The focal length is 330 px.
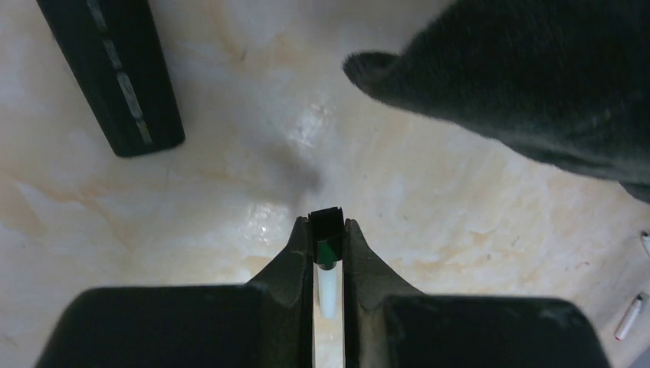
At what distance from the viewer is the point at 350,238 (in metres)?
0.115

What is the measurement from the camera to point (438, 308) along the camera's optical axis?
0.108ft

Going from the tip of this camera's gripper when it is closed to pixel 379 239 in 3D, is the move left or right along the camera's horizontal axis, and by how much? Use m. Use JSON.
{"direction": "right", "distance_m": 0.029}

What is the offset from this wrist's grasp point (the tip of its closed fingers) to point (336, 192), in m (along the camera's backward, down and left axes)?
(-0.019, -0.015, -0.003)

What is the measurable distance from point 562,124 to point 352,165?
0.100 metres

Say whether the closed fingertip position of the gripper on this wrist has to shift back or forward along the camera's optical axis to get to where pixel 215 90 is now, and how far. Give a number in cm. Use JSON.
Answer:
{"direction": "back", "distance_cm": 2.4}

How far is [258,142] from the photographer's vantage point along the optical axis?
0.462 ft

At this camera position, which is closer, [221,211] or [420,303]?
[420,303]

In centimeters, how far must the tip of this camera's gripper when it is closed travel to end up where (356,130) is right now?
4.7

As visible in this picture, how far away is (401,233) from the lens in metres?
0.201

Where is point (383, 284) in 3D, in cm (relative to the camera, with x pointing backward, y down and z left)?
(-7.8, 2.4, -1.2)

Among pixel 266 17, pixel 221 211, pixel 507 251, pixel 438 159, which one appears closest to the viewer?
pixel 266 17

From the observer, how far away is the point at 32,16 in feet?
0.318

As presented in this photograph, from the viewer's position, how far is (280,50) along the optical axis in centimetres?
12.7

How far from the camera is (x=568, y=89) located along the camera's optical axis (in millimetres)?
69

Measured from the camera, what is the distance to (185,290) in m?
0.034

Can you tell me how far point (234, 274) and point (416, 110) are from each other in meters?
0.124

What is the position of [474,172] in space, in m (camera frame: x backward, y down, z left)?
(-0.201, -0.007, -0.088)

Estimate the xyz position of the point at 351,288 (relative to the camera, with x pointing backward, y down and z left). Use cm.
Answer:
(-7.8, 2.5, -0.5)

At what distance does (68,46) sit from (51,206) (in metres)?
0.062

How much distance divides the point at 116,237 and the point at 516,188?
0.234 m

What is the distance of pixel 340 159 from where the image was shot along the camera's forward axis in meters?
0.160

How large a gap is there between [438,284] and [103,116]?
0.226 meters

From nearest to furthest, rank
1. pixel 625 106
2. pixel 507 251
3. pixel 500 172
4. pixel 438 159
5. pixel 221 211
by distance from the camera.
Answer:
pixel 625 106
pixel 221 211
pixel 438 159
pixel 500 172
pixel 507 251

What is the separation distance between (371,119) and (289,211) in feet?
0.194

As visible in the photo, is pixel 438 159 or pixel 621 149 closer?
pixel 621 149

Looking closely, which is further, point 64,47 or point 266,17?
point 266,17
